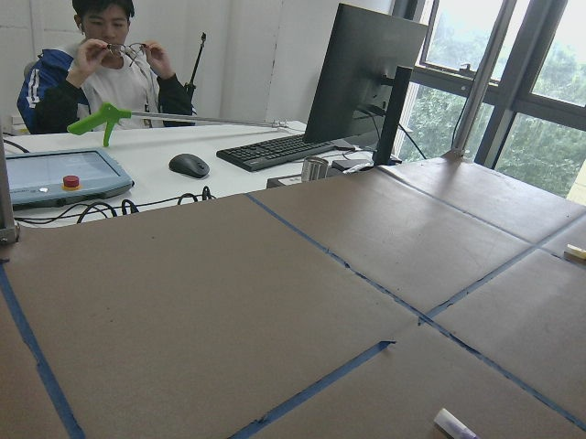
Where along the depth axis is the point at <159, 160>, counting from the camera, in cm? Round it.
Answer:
Roughly 113 centimetres from the viewpoint.
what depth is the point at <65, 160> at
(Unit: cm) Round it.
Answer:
Somewhere near 96 centimetres.
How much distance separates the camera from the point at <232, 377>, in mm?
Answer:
Estimated at 413 millimetres.
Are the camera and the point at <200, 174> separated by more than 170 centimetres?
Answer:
No
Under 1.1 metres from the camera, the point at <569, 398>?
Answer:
Yes
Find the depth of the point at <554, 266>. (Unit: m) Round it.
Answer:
Around 0.75 metres.
